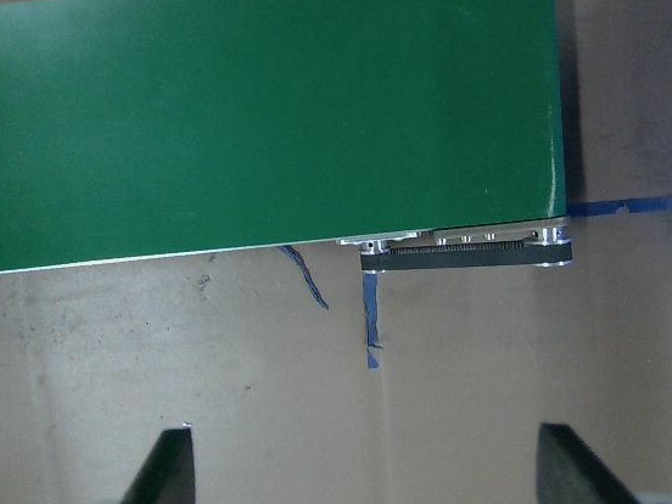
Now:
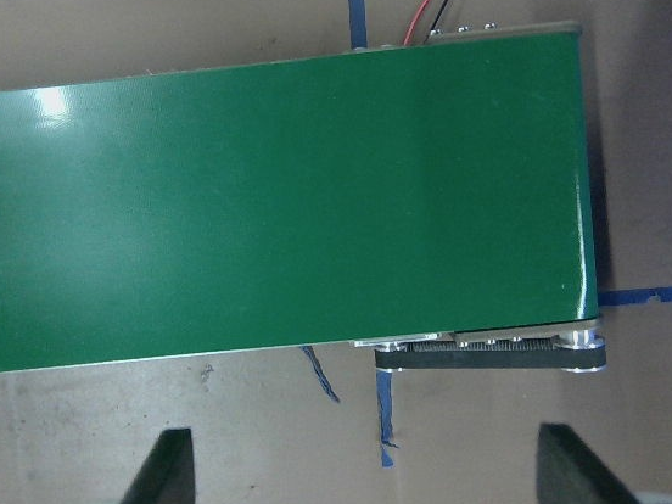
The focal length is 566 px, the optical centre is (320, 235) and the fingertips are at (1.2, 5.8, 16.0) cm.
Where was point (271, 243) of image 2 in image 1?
[258, 146]
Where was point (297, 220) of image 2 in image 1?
[284, 124]
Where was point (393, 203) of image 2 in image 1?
[376, 107]
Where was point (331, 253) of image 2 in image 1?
[317, 155]
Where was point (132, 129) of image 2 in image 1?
[122, 39]
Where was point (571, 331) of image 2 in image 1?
[541, 229]
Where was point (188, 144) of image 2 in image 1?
[177, 52]
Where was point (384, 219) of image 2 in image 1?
[367, 122]
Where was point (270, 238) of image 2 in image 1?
[258, 141]
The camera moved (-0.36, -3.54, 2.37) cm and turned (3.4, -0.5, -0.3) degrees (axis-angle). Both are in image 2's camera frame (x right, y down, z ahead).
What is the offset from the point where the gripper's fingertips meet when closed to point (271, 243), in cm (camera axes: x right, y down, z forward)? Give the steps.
In image 1: (258, 146)
Lens distortion: small
With the camera's turn undone = (258, 146) rotated by (-3.4, 0.5, 0.3) degrees = (264, 180)
Parallax in y = 180 - 243 = -63 px
Pixels from centre = 180 - 235 = -55 px
Depth = (focal length × move down - pixels from centre × move ahead) / parallax = (566 × (-3.54) - (-55) × 2.37) / (-63) = (-2003.64 - (-130.35)) / (-63) = -1873.29 / (-63) = 29.7 cm
Right of the camera = (x - centre x) × depth / focal length = (271 - 320) × 29.7 / 566 = -2.6 cm
Down from the camera = (y - centre y) × depth / focal length = (243 - 235) × 29.7 / 566 = 0.4 cm
From the fingertips = (right, down, depth) - fingertips = (-2.6, 0.4, 29.7) - (1.2, 5.8, 16.0) = (-3.8, -5.4, 13.7) cm
If I closed now, would that point be between the fingertips? no
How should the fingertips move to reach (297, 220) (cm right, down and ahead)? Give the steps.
In image 1: (284, 124)
Lens distortion: small
With the camera's turn undone = (284, 124) rotated by (-3.4, 0.5, 0.3) degrees = (290, 158)
Parallax in y = 158 - 220 = -62 px
Pixels from centre = 158 - 235 = -77 px
Depth = (focal length × move down - pixels from centre × move ahead) / parallax = (566 × (-3.54) - (-77) × 2.37) / (-62) = (-2003.64 - (-182.49)) / (-62) = -1821.15 / (-62) = 29.4 cm
Right of the camera = (x - centre x) × depth / focal length = (297 - 320) × 29.4 / 566 = -1.2 cm
Down from the camera = (y - centre y) × depth / focal length = (220 - 235) × 29.4 / 566 = -0.8 cm
From the fingertips = (right, down, depth) - fingertips = (-1.2, -0.8, 29.4) - (1.2, 5.8, 16.0) = (-2.4, -6.6, 13.4) cm
If I closed now, would that point be between the fingertips? no
